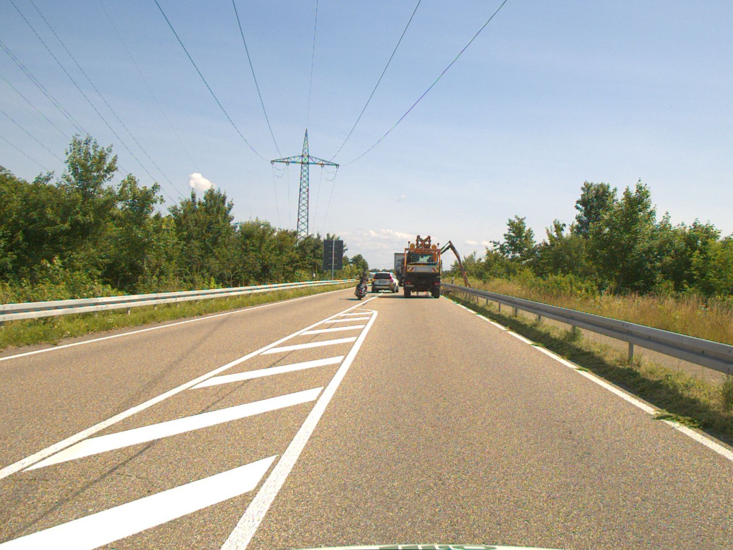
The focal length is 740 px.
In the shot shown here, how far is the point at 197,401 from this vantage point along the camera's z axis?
28.8ft

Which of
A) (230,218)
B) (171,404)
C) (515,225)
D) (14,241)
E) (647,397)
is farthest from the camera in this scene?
(515,225)

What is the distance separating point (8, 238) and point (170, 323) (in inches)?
447

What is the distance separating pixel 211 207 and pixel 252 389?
156 feet

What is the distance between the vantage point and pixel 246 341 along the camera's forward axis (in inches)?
629

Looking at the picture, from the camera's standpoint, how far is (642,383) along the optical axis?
9.90 m

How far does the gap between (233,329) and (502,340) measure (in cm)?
693

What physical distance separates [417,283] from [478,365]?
33697mm

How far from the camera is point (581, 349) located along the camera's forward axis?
45.4 ft

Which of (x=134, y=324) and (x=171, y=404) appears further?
(x=134, y=324)

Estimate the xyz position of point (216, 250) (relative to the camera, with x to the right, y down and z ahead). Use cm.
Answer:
(-1095, -174, 5436)

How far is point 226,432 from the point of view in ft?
23.3

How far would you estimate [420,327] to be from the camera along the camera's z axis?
20083mm

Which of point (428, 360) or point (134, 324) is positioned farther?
point (134, 324)

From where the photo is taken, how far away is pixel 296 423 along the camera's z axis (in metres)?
7.56

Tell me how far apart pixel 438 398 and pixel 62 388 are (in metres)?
4.79

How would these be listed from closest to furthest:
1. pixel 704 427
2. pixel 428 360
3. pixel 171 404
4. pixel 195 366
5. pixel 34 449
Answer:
pixel 34 449, pixel 704 427, pixel 171 404, pixel 195 366, pixel 428 360

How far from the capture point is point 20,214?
28523mm

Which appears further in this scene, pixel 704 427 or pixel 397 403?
pixel 397 403

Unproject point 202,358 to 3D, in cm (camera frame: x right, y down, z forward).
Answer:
(-284, 138, 1299)

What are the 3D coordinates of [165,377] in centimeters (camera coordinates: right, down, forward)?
(-287, 140, 1072)

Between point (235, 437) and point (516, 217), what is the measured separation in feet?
207

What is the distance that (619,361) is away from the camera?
12230 mm
